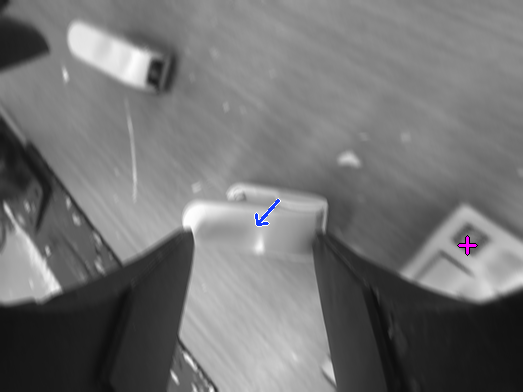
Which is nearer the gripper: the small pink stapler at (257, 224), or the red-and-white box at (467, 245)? small pink stapler
